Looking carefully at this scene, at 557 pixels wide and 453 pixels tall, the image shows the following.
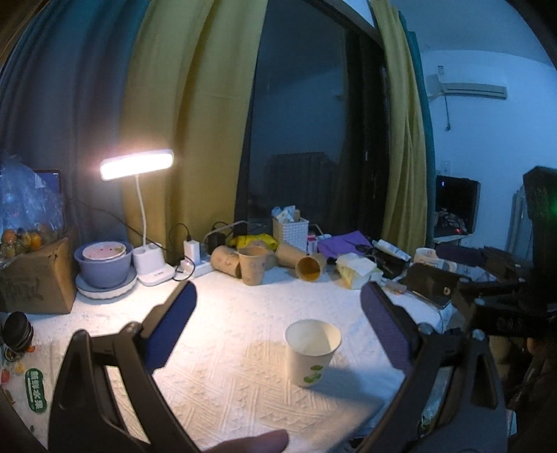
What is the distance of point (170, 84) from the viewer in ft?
1.35

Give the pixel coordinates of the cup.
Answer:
(312, 352)

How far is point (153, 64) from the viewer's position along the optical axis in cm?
35.8

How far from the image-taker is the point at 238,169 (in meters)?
0.65

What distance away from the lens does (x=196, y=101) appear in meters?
0.49

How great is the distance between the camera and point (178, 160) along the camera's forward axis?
520 millimetres

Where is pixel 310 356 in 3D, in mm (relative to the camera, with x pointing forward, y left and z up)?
(205, -38, -144)

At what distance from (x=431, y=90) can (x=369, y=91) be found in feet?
4.37

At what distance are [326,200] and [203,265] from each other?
823 millimetres

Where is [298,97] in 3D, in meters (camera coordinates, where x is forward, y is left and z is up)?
(0.900, -0.107, 0.628)

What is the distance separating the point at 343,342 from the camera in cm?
32.6

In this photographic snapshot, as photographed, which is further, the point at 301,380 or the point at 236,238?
the point at 236,238

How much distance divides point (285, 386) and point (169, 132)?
591 mm

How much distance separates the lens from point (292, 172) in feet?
3.22

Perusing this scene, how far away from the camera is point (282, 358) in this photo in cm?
29.2

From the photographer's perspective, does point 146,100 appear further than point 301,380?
Yes

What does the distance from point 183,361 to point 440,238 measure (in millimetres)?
1495

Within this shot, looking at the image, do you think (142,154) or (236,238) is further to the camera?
(236,238)
